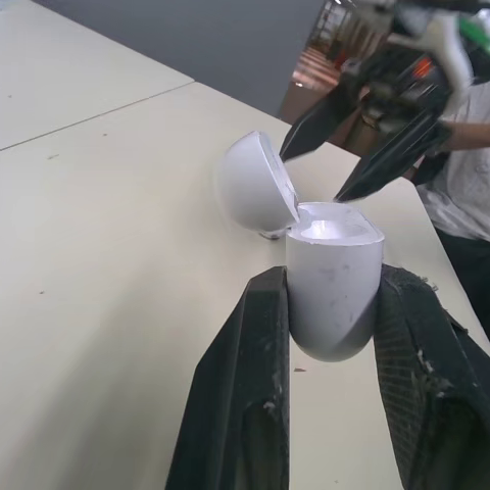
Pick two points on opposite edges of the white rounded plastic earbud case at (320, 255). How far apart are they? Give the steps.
True size ~ 5.3 cm
Opposite edges: (253, 133), (368, 340)
Apparent size = sqrt((368 - 253)**2 + (340 - 133)**2) = 237 px
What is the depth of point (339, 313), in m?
0.082
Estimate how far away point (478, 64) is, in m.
0.240
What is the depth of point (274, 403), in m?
0.059
